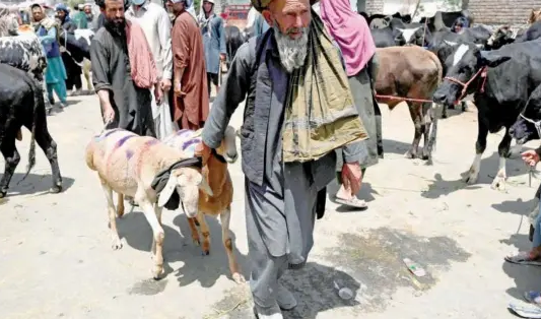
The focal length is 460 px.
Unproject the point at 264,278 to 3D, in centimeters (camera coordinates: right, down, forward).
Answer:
(-3, 68, 264)

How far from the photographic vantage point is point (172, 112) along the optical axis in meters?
4.99

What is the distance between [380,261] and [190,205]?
1.65 metres

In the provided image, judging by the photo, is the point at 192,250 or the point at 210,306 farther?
the point at 192,250

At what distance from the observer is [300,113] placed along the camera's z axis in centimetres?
235

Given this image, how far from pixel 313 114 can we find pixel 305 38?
0.39m

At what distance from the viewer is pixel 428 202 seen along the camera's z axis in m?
4.78

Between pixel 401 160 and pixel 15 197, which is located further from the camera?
pixel 401 160

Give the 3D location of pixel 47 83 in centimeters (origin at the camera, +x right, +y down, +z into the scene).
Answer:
(-444, -151, 935)

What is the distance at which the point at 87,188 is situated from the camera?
527cm

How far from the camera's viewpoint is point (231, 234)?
4.06m

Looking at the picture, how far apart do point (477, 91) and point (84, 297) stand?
14.1 ft

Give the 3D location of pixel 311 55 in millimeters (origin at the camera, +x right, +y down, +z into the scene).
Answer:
(211, -539, 2373)

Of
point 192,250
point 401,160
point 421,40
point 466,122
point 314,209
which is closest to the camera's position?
point 314,209

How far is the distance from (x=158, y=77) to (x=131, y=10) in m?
0.81

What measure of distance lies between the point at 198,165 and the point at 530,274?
2563mm

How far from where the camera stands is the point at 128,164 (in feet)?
11.0

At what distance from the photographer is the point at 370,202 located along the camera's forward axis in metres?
4.80

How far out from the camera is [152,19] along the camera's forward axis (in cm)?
461

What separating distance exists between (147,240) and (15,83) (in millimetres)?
2330

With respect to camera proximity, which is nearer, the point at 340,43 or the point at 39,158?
the point at 340,43

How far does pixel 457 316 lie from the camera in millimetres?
2926

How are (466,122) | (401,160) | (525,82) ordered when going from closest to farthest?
1. (525,82)
2. (401,160)
3. (466,122)
